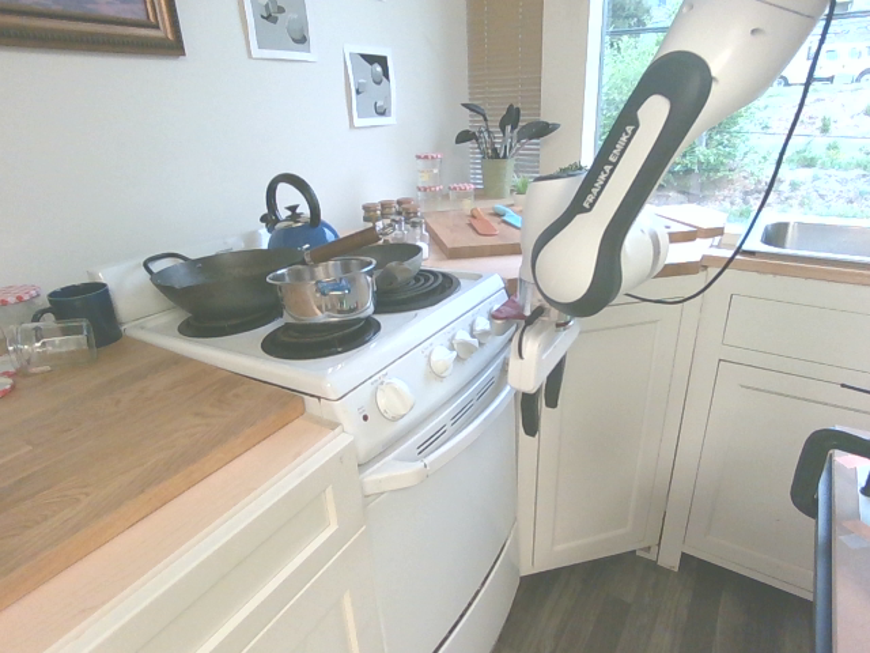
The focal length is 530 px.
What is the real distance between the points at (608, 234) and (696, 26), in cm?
18.1
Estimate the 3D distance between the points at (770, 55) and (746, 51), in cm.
2.2
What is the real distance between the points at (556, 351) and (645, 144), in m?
0.31
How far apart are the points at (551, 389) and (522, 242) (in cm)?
24.9
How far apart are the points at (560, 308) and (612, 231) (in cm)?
9.7
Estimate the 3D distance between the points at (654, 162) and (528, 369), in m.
0.28
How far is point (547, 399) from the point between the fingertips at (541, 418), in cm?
4.1
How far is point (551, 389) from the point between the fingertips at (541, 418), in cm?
4.8
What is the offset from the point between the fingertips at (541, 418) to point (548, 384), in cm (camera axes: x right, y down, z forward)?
1.4, -4.7, 2.1
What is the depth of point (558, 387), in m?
0.79
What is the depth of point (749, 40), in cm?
42.7
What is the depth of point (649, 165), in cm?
46.3
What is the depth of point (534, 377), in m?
0.65
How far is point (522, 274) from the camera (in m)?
0.67
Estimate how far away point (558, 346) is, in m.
0.71
